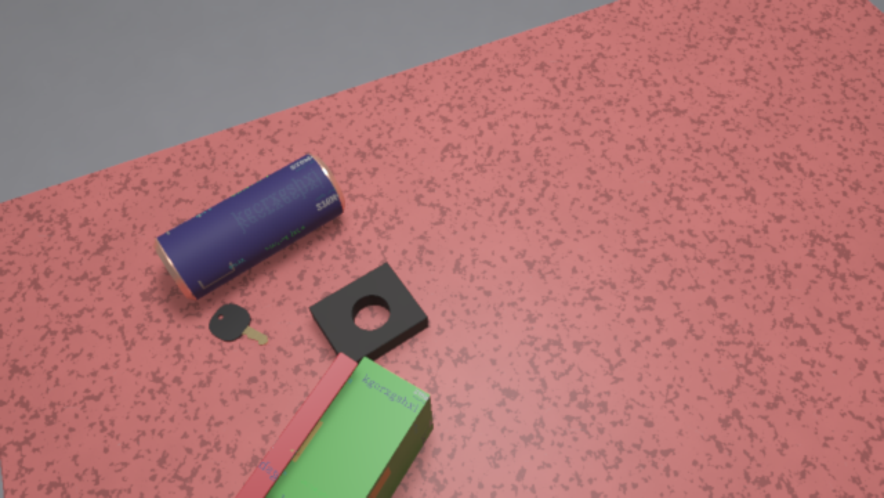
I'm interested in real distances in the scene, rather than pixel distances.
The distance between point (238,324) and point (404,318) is 12.2 centimetres.
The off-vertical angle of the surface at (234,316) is 90°.
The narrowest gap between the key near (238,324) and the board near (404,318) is 3.5 centimetres.
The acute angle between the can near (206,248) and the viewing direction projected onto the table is 55°.
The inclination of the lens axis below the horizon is 59°.
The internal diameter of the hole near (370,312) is 2.7 centimetres.
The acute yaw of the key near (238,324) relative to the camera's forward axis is 59°.
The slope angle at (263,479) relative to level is 16°.
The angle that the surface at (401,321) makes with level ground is 1°.
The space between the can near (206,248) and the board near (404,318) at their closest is 5.3 centimetres.
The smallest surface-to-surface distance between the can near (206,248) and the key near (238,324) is 1.3 centimetres.
